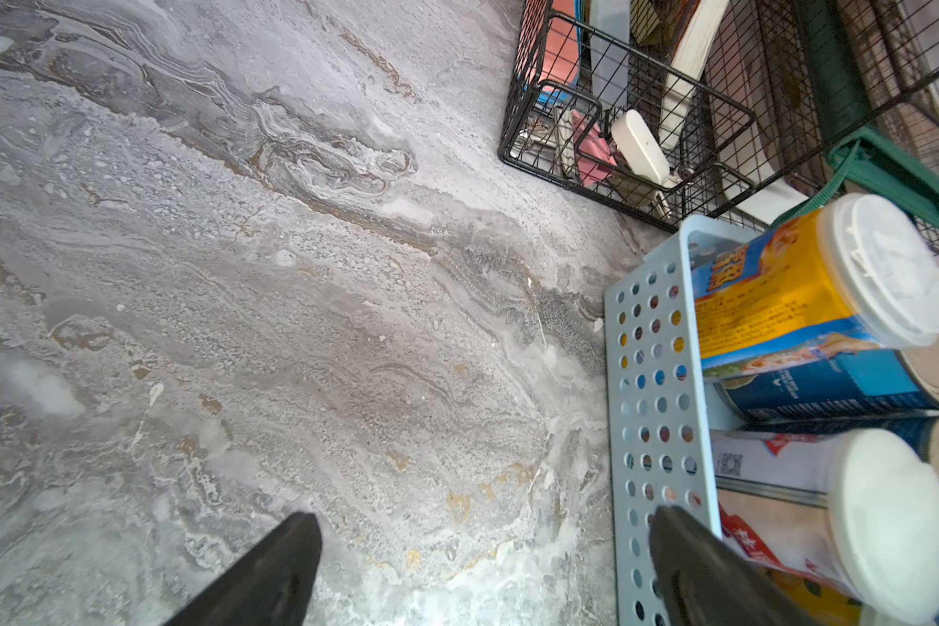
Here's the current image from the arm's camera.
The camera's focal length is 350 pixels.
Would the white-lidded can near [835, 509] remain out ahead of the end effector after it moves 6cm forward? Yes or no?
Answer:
no
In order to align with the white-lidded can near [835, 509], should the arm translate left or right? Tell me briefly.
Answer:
Looks like right.
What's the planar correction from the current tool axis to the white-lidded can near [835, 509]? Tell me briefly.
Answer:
You'd move 13.1cm right and 3.0cm down.
